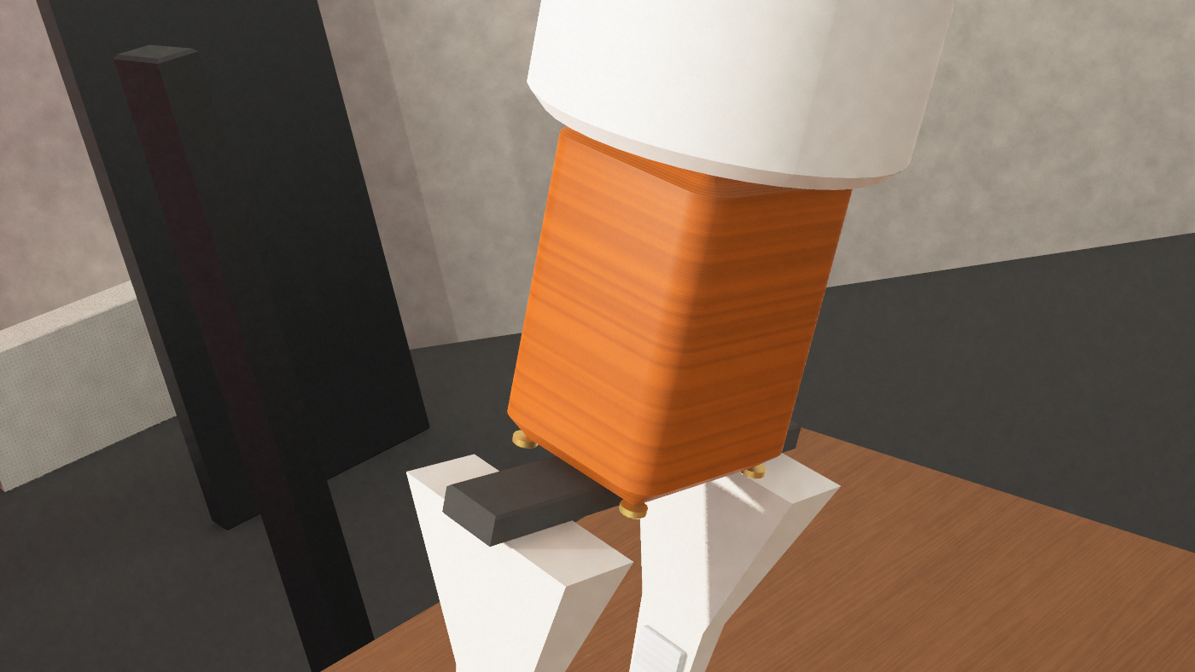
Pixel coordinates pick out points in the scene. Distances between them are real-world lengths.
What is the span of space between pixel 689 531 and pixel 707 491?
11 millimetres

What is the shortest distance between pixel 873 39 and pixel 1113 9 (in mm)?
3165

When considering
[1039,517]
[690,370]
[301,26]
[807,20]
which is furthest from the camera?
[301,26]

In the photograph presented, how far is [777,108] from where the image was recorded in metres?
0.22

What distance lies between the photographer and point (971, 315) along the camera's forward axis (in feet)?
10.25

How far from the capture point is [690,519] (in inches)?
11.76

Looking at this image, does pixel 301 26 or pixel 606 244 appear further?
pixel 301 26

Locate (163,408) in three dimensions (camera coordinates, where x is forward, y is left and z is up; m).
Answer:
(3.434, 1.031, -0.173)

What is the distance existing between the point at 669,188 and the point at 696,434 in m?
0.04

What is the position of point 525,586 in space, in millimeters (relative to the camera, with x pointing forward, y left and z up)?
(245, 12, -42)

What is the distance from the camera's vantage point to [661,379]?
240 mm

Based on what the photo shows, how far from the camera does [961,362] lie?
292.1cm

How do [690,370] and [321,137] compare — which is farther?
[321,137]

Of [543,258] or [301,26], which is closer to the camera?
[543,258]

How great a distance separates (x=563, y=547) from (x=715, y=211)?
0.209ft

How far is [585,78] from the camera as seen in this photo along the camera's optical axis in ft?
0.74

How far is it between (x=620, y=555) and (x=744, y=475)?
3.9 centimetres

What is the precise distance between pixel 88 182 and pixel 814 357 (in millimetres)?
1772

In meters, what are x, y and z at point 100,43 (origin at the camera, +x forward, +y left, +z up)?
(2.524, 0.868, 0.511)

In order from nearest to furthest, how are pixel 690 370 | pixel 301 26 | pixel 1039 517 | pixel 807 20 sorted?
pixel 807 20, pixel 690 370, pixel 1039 517, pixel 301 26

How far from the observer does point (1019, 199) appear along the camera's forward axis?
10.835 feet

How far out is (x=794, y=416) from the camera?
284.5 centimetres

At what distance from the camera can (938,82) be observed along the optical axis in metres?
3.21
